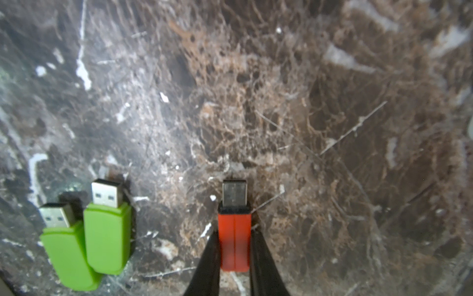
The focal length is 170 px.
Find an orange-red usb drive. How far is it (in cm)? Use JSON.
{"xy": [234, 209], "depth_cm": 8.3}
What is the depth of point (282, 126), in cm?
7.7
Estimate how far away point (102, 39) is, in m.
0.066
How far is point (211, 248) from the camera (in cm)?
7.9
